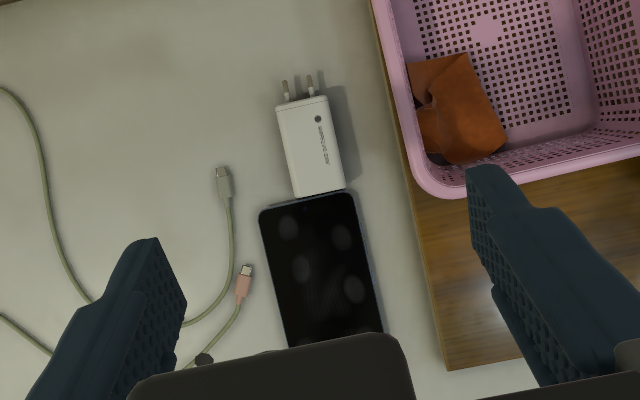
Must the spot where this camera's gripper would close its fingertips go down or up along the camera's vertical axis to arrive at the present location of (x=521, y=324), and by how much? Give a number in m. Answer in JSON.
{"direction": "down", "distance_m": 0.018}

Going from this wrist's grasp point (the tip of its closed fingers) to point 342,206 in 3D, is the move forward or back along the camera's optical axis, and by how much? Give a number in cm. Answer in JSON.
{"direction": "forward", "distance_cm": 21.7}

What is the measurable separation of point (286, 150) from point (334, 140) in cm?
3.5

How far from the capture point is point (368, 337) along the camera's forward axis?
0.054 metres

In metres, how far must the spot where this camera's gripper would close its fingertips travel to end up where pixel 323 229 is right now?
0.219

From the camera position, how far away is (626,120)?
1.154ft

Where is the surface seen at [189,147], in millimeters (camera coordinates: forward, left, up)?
(386, 101, 41)

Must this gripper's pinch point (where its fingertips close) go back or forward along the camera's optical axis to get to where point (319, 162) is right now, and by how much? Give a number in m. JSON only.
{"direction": "forward", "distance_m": 0.196}

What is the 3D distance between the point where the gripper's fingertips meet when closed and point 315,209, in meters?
0.218

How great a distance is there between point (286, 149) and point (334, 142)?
35 millimetres

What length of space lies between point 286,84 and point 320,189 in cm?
8.1

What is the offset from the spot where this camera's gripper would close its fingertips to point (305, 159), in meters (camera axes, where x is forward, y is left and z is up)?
(0.197, 0.010, 0.041)

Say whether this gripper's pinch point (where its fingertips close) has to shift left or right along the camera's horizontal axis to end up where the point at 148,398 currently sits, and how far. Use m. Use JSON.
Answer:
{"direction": "left", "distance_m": 0.018}

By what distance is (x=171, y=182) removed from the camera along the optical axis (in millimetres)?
389

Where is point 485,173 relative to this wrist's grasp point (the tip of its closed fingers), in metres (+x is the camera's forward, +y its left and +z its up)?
(-0.017, -0.047, 0.020)

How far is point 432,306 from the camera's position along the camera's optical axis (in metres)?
0.374

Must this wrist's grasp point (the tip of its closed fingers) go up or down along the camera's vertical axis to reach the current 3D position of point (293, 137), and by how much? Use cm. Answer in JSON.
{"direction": "up", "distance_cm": 5.7}

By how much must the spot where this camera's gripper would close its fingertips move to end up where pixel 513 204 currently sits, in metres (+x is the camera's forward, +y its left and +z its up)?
(-0.033, -0.049, 0.011)

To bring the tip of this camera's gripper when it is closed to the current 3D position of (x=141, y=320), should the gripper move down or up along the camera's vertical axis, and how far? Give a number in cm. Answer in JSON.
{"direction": "down", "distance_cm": 1.9}

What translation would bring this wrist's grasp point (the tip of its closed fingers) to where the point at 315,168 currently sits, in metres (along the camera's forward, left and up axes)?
(0.197, 0.002, 0.035)
